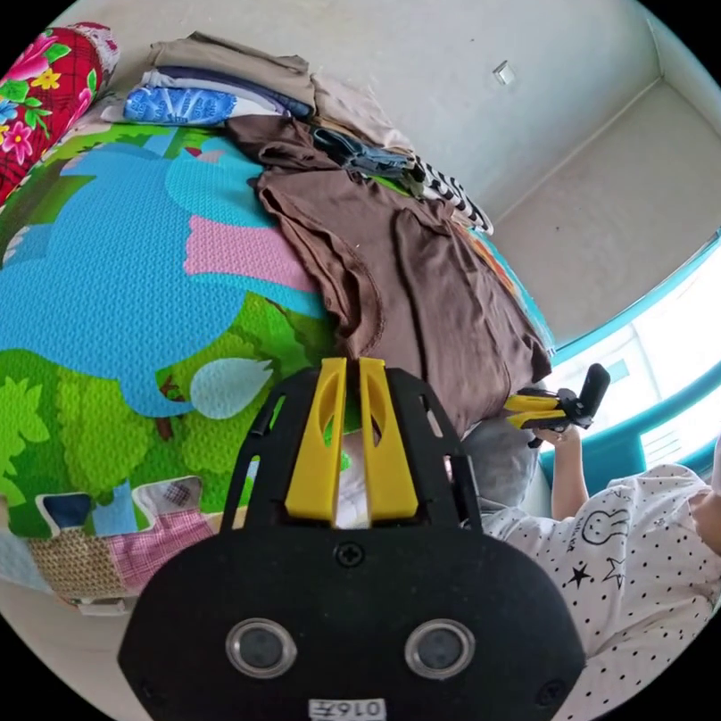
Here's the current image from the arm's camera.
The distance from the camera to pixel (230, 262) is 267 mm.
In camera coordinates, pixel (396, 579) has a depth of 41 mm.
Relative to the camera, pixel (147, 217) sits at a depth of 220 mm.
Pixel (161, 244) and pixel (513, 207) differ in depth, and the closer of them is pixel (161, 244).
